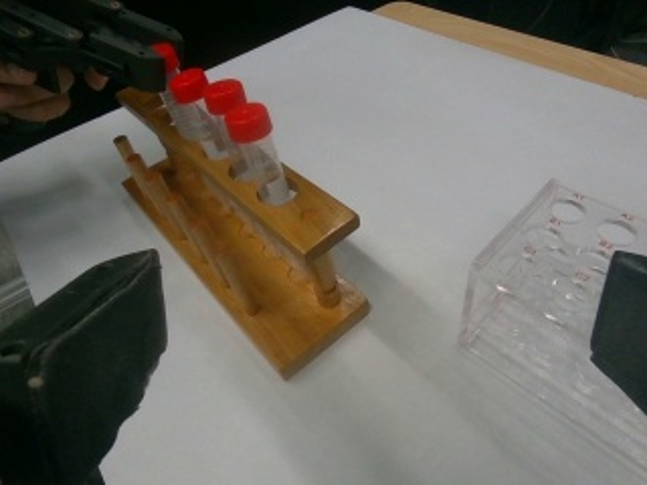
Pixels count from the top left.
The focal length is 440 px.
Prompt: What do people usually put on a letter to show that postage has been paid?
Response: A postage stamp

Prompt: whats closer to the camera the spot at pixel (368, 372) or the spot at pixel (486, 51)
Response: the spot at pixel (368, 372)

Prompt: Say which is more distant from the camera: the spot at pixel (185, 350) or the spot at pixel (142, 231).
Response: the spot at pixel (142, 231)

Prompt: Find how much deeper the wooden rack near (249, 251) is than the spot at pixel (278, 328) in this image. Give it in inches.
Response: 1.8 inches

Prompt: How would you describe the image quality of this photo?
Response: The photo is rather dim and slightly soft, with some grain.

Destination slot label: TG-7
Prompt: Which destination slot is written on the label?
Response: TG-7

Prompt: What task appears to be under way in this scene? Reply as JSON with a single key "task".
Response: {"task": "handling capped tubes in a rack"}

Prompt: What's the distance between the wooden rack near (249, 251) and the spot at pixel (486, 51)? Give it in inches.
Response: 14.4 inches

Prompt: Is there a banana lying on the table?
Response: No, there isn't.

